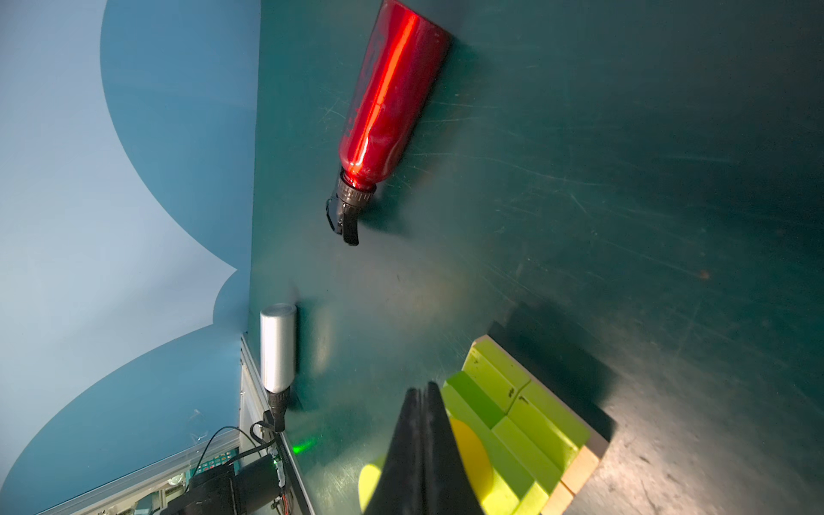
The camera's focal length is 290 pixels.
**Someone told to hand over the right one of the red bottle at (407, 47) and the small white cylinder at (279, 315), as seen in this photo, gives the red bottle at (407, 47). Was that wrong?**
no

**Scanning the image right to left, which of the small white cylinder at (279, 315) or the red bottle at (407, 47) would the arm reach last?**
the small white cylinder

**If this were one lens of a stereo pair, which would show the smaller disparity between left and right images: the red bottle at (407, 47) or the small white cylinder at (279, 315)?**
the small white cylinder

